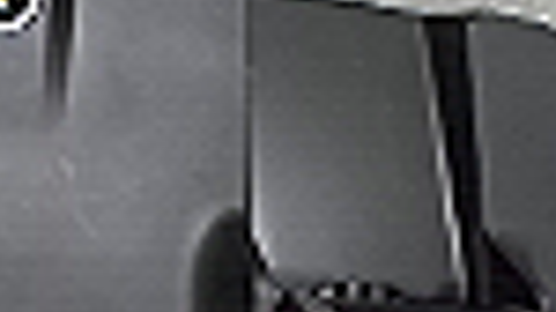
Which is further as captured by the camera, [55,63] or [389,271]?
[389,271]

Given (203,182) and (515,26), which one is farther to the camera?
(515,26)

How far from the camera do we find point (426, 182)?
55.4 centimetres

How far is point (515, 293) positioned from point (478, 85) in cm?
16.4

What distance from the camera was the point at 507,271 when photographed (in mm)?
523

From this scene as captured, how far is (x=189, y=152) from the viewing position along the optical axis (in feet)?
1.456

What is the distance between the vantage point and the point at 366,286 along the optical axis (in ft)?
1.646

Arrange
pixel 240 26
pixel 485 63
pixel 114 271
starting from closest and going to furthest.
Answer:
pixel 114 271
pixel 240 26
pixel 485 63

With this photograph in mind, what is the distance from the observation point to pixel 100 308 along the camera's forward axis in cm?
39.9

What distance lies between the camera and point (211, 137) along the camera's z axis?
0.452 metres

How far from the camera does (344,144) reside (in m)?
0.536

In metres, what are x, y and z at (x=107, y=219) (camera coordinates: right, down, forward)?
(-0.107, 0.040, 0.414)

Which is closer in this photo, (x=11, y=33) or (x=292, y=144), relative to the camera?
(x=11, y=33)

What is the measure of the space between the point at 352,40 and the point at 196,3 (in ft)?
0.516

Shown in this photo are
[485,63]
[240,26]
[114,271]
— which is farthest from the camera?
[485,63]

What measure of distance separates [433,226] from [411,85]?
0.122 metres

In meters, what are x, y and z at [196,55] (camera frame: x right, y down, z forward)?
(-0.057, -0.070, 0.465)

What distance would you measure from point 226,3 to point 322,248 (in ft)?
0.626

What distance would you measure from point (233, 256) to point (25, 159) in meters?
0.145

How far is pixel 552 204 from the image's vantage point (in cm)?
55.5

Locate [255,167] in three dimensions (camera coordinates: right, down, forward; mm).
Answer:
(-17, 8, 494)

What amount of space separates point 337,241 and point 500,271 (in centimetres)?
12.6

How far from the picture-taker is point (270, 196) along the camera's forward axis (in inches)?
19.34
